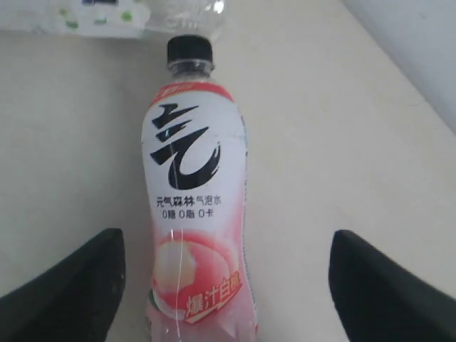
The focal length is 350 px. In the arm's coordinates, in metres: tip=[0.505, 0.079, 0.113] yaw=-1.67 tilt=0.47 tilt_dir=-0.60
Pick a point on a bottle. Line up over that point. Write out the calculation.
Bottle: at (201, 302)
Spot straight below the gripper: (194, 225)
Offset right in the image ~ 0.004 m
Offset up in the image ~ -0.039 m
Image right, in the arm's axes = (cos(yaw), sin(yaw)) = (cos(-1.67), sin(-1.67)) = (-0.099, -0.995)
Image up, in the arm's axes = (-sin(yaw), cos(yaw)) = (0.995, -0.099)
Move = offset right * image right + offset up * image up = 0.004 * (-0.099, -0.995) + (-0.039) * (0.995, -0.099) = (-0.039, 0.000) m
New position = tip + move = (0.505, 0.079) + (-0.039, 0.000) = (0.466, 0.079) m
Distance to move = sqrt((-0.039)**2 + 0.000**2) = 0.039 m
Lined up already (within 0.02 m)? 0.039 >= 0.02, so no
